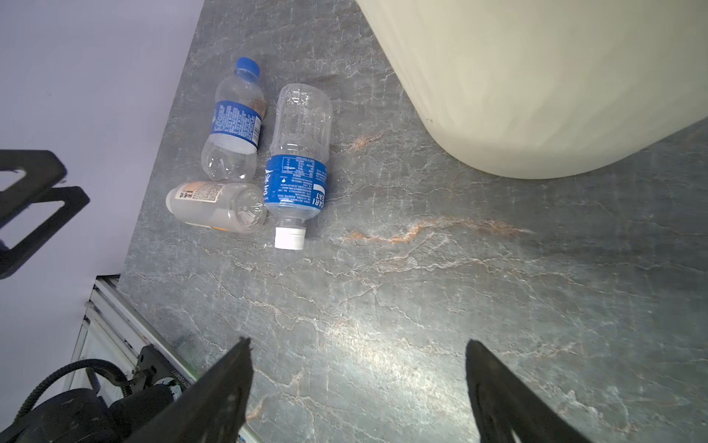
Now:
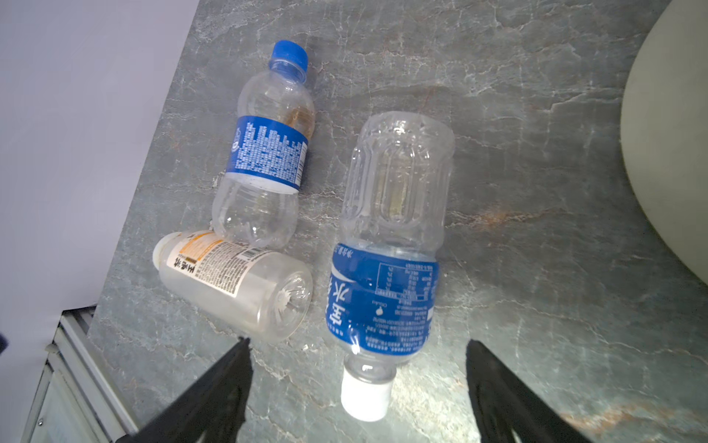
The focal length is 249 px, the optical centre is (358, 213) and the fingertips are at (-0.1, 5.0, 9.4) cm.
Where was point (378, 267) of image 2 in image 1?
[282, 159]
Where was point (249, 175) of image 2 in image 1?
[221, 133]
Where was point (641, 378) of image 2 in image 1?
[425, 207]
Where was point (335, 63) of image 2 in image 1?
[278, 69]
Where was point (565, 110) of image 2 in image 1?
[391, 78]
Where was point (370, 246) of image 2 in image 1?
[280, 151]
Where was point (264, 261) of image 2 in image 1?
[233, 184]
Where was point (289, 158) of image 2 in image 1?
[246, 124]
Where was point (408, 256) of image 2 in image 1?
[299, 154]
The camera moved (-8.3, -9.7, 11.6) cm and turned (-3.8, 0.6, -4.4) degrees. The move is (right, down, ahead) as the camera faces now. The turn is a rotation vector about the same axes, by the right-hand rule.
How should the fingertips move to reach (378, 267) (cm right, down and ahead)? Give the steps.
Match in image 1: (282, 159)
Lens distortion: small, but non-square pixels can throw off triangulation
Depth: about 12.7 cm
Right of the camera: about 1.1 cm
Down from the camera: about 2.6 cm
Offset = (right, down, depth) - fingertips = (1.1, 2.6, 12.7) - (-0.1, 5.0, 9.4) = (1.2, -2.4, 3.3) cm
Between the fingers? no
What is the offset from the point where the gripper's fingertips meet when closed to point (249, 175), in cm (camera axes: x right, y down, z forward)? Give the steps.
Match in image 1: (221, 133)
Lens distortion: small, but non-square pixels can throw off triangulation
Depth: about 17.8 cm
Right of the camera = (x - centre x) * depth / focal length = (249 - 358) * 17.8 / 249 = -7.8 cm
Down from the camera = (y - centre y) * depth / focal length = (175 - 213) * 17.8 / 249 = -2.7 cm
Offset = (right, down, depth) - fingertips = (-7.8, -2.7, 17.8) - (-0.1, 5.0, 9.4) = (-7.7, -7.7, 8.4) cm
Between the fingers? no
